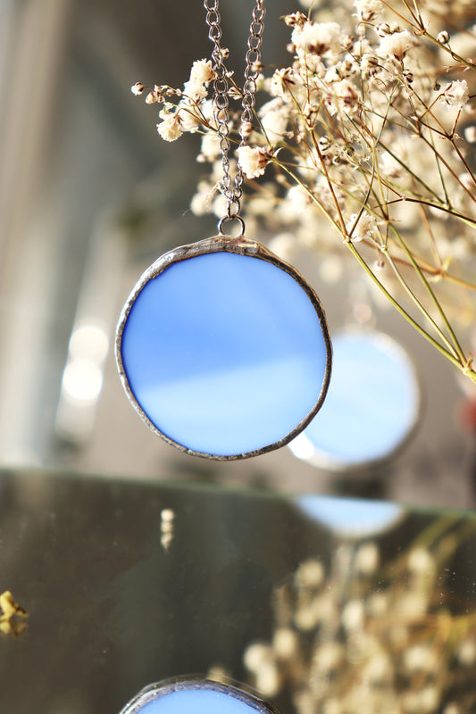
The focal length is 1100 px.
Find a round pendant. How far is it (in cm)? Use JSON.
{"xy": [223, 348], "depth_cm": 17.4}
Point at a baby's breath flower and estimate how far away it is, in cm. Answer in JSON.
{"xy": [317, 37], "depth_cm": 14.8}
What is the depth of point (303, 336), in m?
0.170
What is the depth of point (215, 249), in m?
0.168
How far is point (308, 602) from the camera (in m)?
0.175
